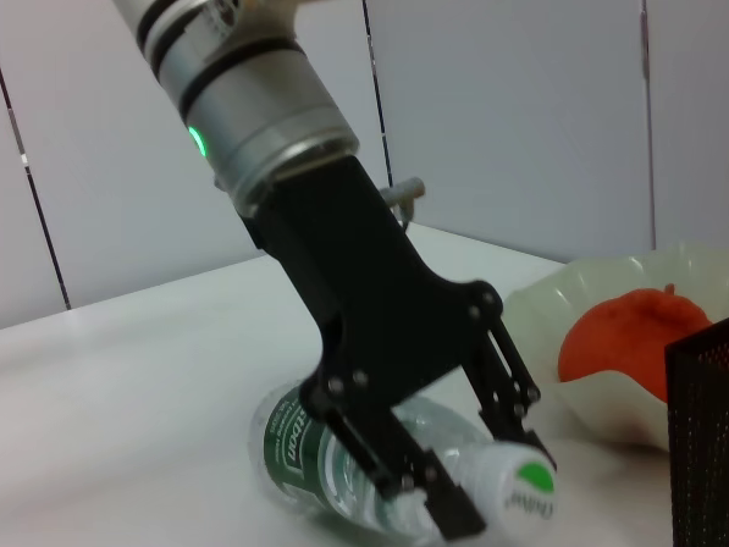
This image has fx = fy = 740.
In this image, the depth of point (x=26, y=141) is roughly 757 mm.
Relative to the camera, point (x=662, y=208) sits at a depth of 568 mm.
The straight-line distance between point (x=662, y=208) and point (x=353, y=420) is 416 mm.
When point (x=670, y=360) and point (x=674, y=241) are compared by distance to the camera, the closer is point (x=670, y=360).
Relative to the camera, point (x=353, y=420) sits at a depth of 236 mm.
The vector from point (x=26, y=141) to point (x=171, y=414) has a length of 397 mm.
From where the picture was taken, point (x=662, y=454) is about 382 mm away.
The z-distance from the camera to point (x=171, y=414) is 512 mm.
